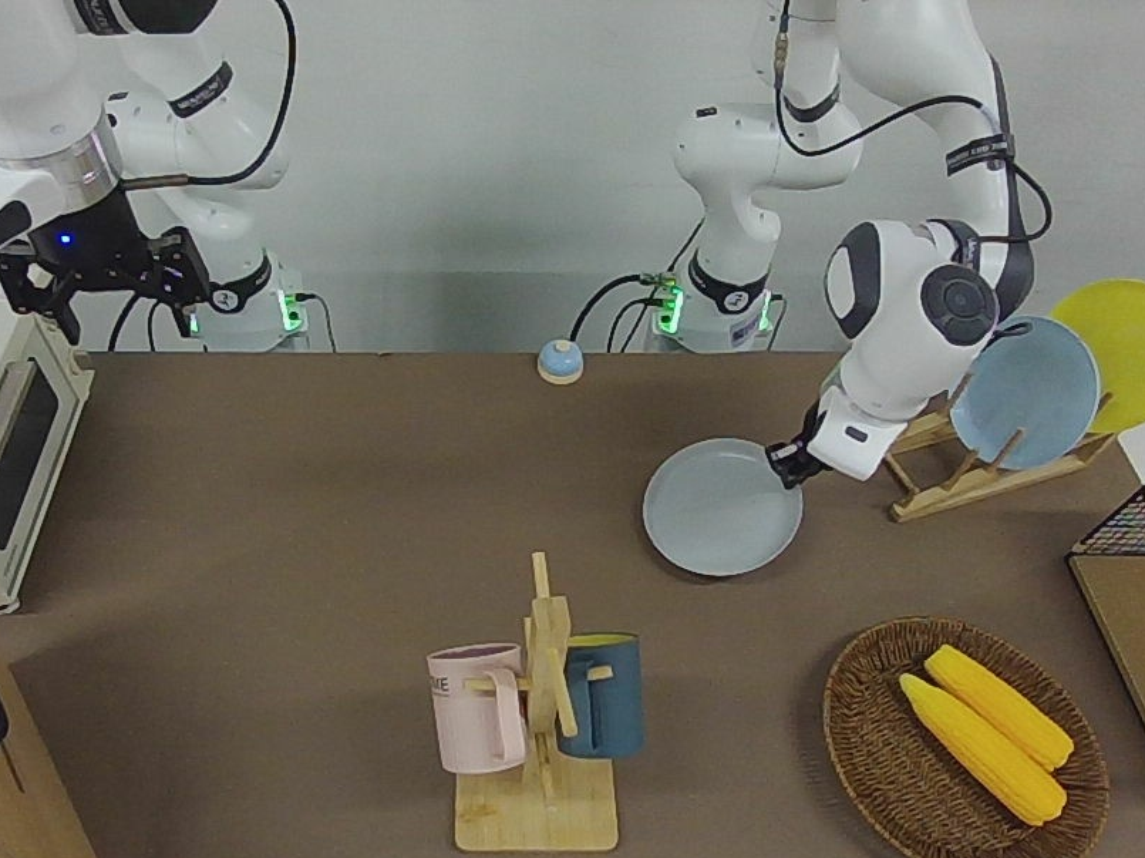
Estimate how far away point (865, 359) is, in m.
0.80
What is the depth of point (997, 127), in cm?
80.4
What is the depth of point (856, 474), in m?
0.84
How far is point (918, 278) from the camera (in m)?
0.74
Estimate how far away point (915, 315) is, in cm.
73.6
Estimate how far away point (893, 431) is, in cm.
84.1
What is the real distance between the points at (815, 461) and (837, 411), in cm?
12.1
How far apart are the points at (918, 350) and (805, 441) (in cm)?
20.2
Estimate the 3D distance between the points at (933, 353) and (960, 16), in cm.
31.2
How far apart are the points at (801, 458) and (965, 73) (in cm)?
39.0
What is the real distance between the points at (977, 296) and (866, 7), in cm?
28.8
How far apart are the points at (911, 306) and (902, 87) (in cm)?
23.4
